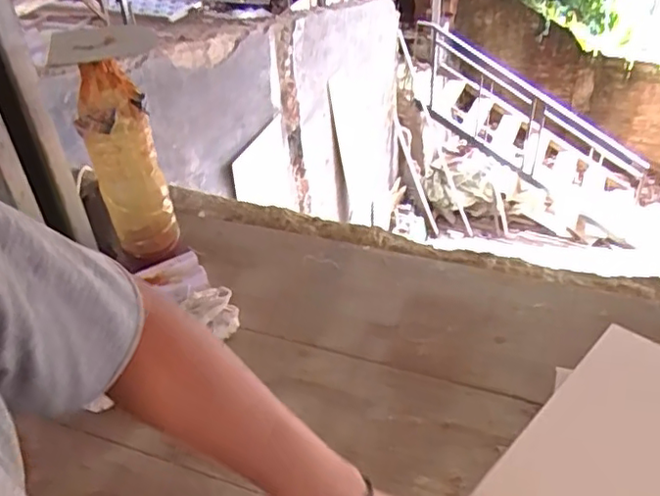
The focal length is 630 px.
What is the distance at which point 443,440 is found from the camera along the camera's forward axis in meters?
0.673

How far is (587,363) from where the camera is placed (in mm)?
666

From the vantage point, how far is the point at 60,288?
1.133 feet

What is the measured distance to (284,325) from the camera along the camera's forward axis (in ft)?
2.621

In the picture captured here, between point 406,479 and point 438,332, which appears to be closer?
point 406,479

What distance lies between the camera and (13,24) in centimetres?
74.5

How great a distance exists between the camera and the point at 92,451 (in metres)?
0.668

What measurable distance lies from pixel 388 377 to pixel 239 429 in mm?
319

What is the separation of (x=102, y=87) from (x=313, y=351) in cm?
41.3

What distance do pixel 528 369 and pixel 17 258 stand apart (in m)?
0.575

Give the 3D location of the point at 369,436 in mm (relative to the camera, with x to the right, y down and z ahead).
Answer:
(42, 201, 668)

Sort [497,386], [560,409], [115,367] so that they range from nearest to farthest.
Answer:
[115,367]
[560,409]
[497,386]

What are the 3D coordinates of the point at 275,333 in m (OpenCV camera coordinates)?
(-0.069, 0.108, 0.792)

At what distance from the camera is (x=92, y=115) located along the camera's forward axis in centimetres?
75.2

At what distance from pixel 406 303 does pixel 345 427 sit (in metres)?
0.202

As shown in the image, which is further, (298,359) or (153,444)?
(298,359)

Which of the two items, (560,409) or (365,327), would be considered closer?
(560,409)

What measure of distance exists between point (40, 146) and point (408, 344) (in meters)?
0.534

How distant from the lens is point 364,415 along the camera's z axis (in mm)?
683

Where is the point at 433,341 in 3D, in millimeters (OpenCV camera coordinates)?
(126, 114, 763)

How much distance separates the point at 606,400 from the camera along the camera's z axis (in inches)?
24.28

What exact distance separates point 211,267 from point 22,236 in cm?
57.5

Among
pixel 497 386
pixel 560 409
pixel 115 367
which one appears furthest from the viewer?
pixel 497 386
